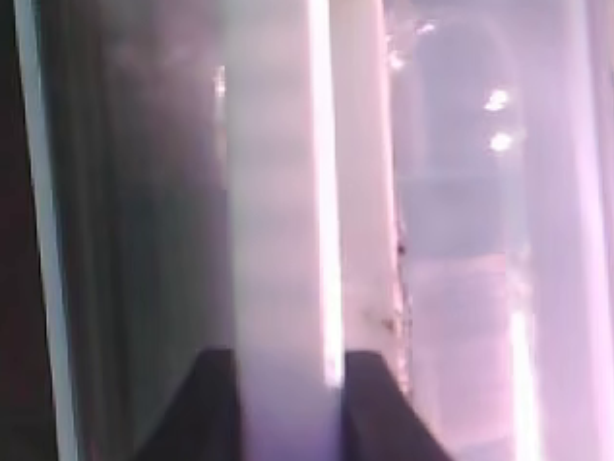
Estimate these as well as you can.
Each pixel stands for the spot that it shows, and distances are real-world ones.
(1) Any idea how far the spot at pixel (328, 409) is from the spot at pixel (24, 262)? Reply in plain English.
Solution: Straight line: 24 centimetres.
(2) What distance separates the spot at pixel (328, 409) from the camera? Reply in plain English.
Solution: Around 10 centimetres.
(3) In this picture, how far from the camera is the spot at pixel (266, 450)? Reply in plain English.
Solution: Estimated at 10 centimetres.
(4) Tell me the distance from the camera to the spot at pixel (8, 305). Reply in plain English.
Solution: That's 32 centimetres.
